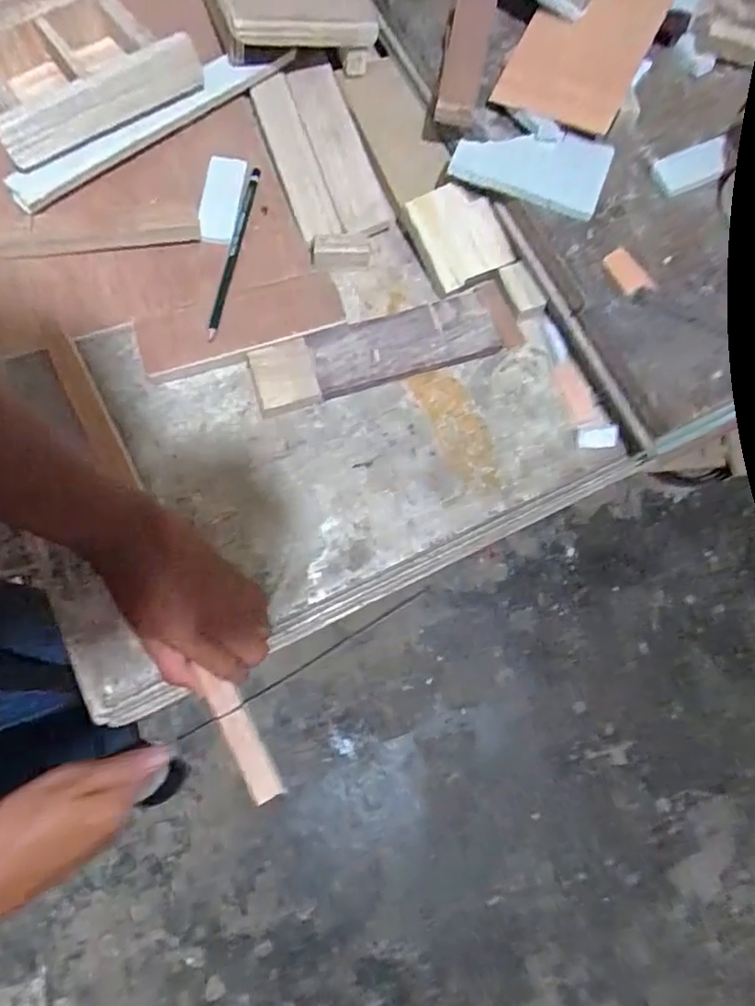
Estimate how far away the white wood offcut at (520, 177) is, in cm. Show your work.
Edges: (458, 142), (602, 188)
Actual size ≈ 11.9 cm
Size in the image = √((602 - 458)² + (188 - 142)²) = 151 px
Focal length ≈ 610 px
Distance = focal length × actual size / size in the image = 610 × 11.9 / 151 = 48.1 cm
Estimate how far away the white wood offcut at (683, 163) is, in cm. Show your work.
Edges: (652, 177), (724, 149)
Actual size ≈ 6.2 cm
Size in the image = √((724 - 652)² + (177 - 149)²) = 77 px
Distance = focal length × actual size / size in the image = 610 × 6.2 / 77 = 49.1 cm
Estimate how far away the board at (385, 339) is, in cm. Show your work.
Edges: (254, 387), (512, 311)
Actual size ≈ 21.3 cm
Size in the image = √((512 - 254)² + (387 - 311)²) = 269 px
Distance = focal length × actual size / size in the image = 610 × 21.3 / 269 = 48.3 cm
